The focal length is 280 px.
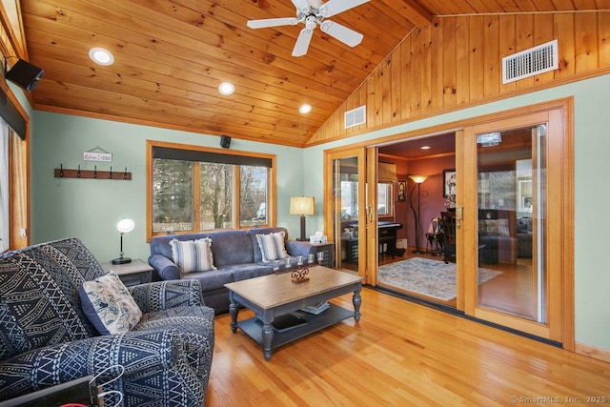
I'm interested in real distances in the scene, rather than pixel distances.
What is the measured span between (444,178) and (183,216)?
578 centimetres

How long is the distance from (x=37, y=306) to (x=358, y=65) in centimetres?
399

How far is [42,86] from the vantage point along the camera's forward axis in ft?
9.40

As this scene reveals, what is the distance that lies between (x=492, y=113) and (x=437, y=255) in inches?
165

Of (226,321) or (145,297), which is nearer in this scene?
(145,297)

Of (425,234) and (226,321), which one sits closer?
(226,321)

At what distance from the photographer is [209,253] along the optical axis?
3.57m

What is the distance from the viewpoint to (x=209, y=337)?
1.74 meters

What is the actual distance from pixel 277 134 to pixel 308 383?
3728mm

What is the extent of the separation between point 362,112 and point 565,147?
2.41 metres

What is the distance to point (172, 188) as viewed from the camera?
13.1ft

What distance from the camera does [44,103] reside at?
3.04 metres

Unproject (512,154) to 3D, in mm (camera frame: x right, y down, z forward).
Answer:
(2061, -483, 2805)

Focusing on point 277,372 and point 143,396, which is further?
point 277,372

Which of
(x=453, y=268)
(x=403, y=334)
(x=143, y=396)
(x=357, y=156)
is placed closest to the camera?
(x=143, y=396)

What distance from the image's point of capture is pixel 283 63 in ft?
11.3

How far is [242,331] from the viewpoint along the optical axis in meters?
2.73

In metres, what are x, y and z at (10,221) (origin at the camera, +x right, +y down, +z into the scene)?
(-2.57, 0.16, 2.47)

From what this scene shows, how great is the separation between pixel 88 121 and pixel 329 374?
147 inches

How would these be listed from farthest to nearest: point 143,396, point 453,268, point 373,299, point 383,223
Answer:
point 383,223 → point 453,268 → point 373,299 → point 143,396

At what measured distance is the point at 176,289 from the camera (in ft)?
7.17

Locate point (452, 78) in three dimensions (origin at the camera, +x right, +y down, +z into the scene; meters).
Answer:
(1.67, -1.41, 3.19)

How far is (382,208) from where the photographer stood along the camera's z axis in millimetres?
6875
